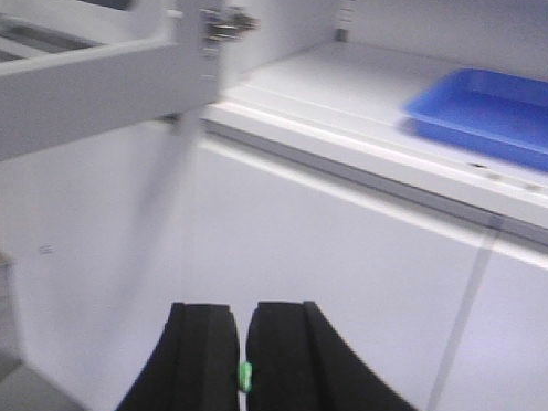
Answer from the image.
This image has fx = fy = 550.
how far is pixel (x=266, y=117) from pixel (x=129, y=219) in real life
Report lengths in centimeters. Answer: 37.6
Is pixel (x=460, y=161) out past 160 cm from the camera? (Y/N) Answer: N
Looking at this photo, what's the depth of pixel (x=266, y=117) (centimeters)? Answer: 72.3
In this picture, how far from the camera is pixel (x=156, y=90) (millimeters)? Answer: 684
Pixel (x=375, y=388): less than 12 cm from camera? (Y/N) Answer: Y
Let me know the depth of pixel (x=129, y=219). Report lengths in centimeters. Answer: 96.7
